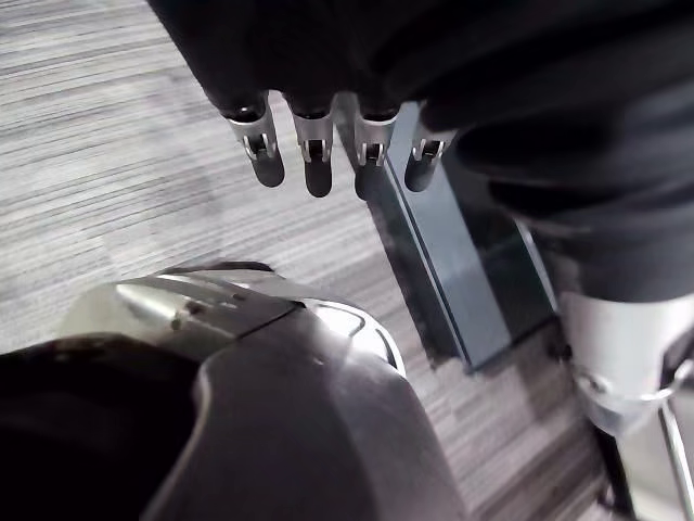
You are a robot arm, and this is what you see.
1. Depth estimate for pixel [203, 306], please. [millimeters] Leave out the unit.
186
2. Range to the grey striped floor at [129, 140]? [millimeters] Leave out the unit.
547
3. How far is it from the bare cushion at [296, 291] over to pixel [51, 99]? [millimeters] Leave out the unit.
bare cushion not found
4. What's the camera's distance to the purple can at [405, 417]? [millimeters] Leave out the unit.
not visible
